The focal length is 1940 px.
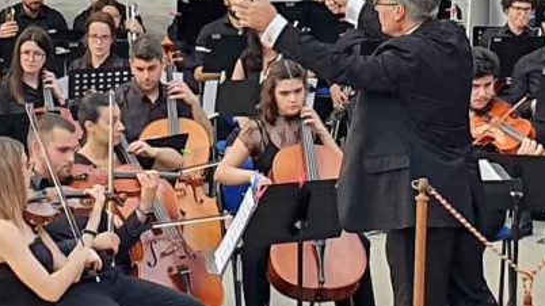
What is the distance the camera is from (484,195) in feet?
23.3

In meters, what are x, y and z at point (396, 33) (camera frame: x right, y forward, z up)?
(0.44, 6.86, 0.43)

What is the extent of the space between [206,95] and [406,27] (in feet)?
15.1

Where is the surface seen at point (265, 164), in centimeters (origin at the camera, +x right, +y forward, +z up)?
(-3, 869, -5)

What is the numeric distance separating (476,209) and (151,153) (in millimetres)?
2353

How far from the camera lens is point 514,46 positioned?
38.8ft

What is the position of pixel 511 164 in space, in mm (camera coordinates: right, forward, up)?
(1011, 8159, -49)

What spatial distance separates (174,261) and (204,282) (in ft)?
0.50

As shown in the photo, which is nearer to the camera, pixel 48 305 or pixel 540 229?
pixel 48 305

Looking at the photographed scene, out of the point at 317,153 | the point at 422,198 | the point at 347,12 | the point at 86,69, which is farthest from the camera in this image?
the point at 86,69

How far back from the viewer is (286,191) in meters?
7.59

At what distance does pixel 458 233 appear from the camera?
6941 mm

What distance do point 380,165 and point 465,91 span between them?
0.41 meters

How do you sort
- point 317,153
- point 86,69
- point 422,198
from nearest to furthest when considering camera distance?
1. point 422,198
2. point 317,153
3. point 86,69

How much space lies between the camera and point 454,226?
6.86m

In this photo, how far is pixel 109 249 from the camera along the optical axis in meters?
7.44

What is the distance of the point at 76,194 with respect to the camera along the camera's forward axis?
7735mm

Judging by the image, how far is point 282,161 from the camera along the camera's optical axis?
8.53m

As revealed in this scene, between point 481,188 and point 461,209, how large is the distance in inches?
6.9

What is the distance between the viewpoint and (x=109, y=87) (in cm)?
1051

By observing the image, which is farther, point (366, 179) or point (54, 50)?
point (54, 50)

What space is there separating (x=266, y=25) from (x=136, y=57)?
138 inches

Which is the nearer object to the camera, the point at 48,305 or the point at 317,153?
the point at 48,305
